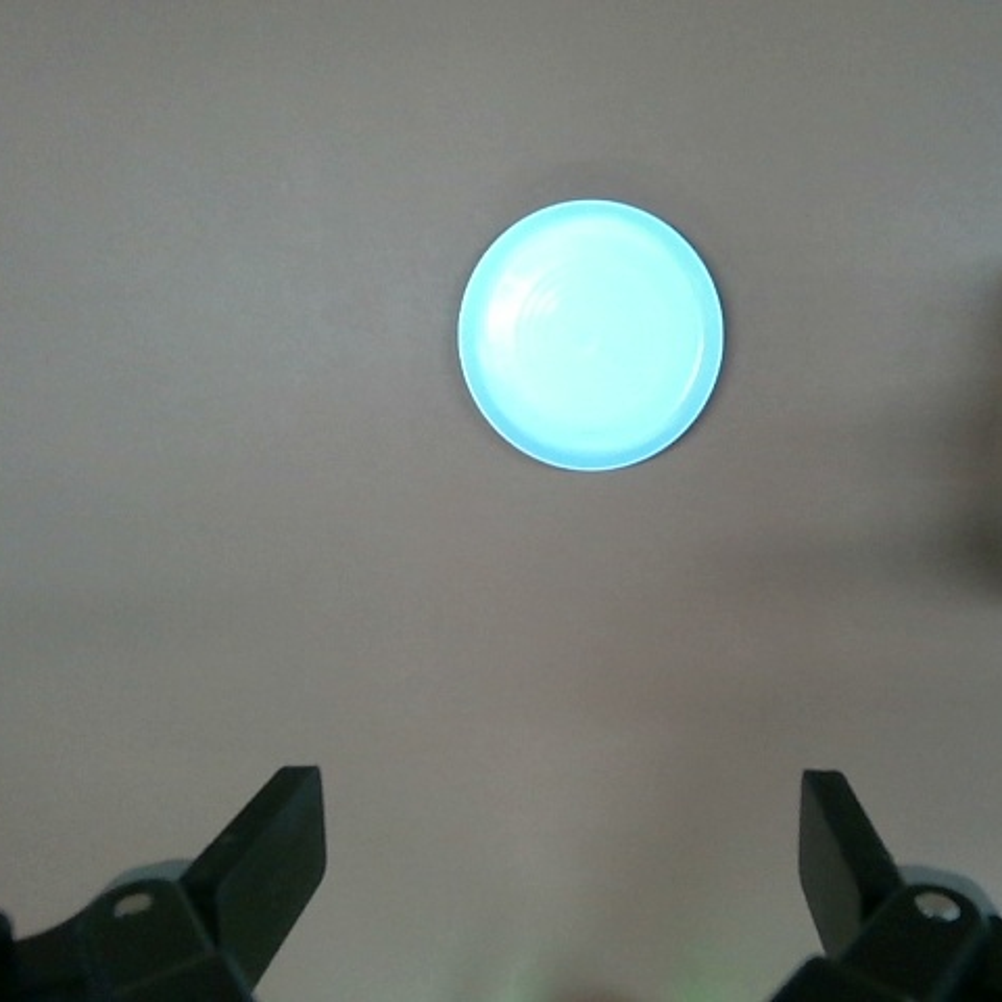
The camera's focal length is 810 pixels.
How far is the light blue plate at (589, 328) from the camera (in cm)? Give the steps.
Physical size ≈ 18.5 cm
Opposite edges: (590, 201), (590, 470)
Size in pixels = 470 − 201 = 269 px
Depth = focal length × physical size / size in pixels = 810 × 18.5 / 269 = 55.7 cm
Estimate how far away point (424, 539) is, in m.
0.614
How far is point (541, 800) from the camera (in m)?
0.653
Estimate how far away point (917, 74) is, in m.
0.535
